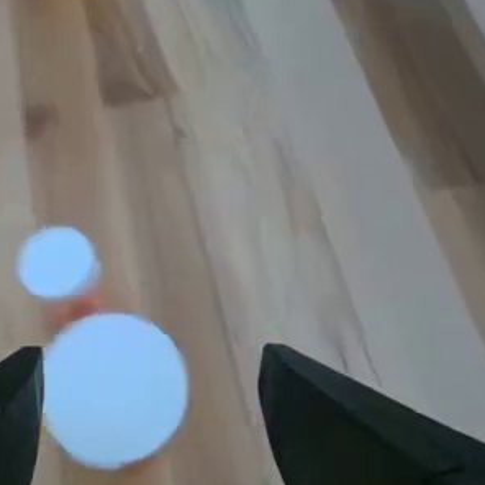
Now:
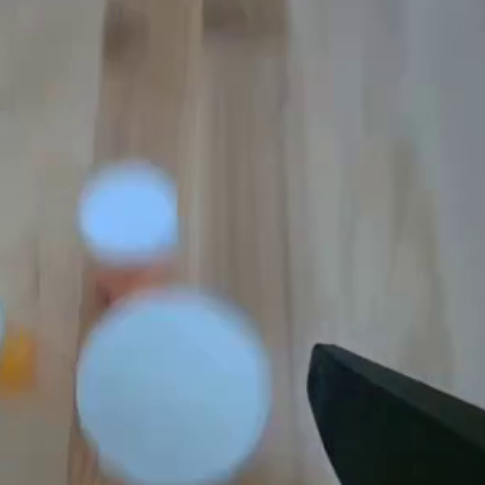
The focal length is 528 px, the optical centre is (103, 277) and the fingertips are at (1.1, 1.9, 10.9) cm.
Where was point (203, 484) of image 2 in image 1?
[147, 458]
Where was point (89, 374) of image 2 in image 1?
[45, 389]
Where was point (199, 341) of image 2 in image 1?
[126, 348]
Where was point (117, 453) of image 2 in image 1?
[77, 445]
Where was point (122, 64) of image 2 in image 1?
[41, 143]
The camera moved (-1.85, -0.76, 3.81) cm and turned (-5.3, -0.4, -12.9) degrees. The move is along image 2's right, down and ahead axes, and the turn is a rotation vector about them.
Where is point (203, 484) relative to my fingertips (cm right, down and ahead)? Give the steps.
Same point in image 1: (147, 458)
Lens distortion: small
With the camera's turn undone = (147, 458) rotated by (5.3, 0.4, 12.9) degrees = (114, 411)
Shift in x = 114 - 203 = -89 px
Pixels from centre = 114 - 103 = 11 px
Depth = (focal length × move right - pixels from centre × move ahead) / shift = (528 × (-1.85) - 11 × 3.81) / (-89) = (-976.8 - 41.91) / (-89) = -1018.71 / (-89) = 11.4 cm
Right of the camera = (x - centre x) × depth / focal length = (203 - 103) × 11.4 / 528 = 2.2 cm
Down from the camera = (y - centre y) × depth / focal length = (484 - 277) × 11.4 / 528 = 4.5 cm
From the fingertips = (right, down, depth) - fingertips = (2.2, 4.5, 11.4) - (1.1, 1.9, 10.9) = (1.1, 2.6, 0.5) cm
Between the fingers? no
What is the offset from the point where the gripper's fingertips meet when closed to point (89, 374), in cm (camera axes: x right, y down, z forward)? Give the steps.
Same point in image 1: (45, 389)
Lens distortion: small
With the camera's turn undone = (45, 389) rotated by (5.3, 0.4, 12.9) degrees = (32, 324)
Shift in x = 32 - 89 = -57 px
Pixels from centre = 32 - 103 = -71 px
Depth = (focal length × move right - pixels from centre × move ahead) / shift = (528 × (-1.85) - (-71) × 3.81) / (-57) = (-976.8 - (-270.51)) / (-57) = -706.29 / (-57) = 12.4 cm
Right of the camera = (x - centre x) × depth / focal length = (89 - 103) × 12.4 / 528 = -0.3 cm
Down from the camera = (y - centre y) × depth / focal length = (374 - 277) × 12.4 / 528 = 2.3 cm
From the fingertips = (right, down, depth) - fingertips = (-0.3, 2.3, 12.4) - (1.1, 1.9, 10.9) = (-1.4, 0.4, 1.5) cm
Between the fingers? maybe
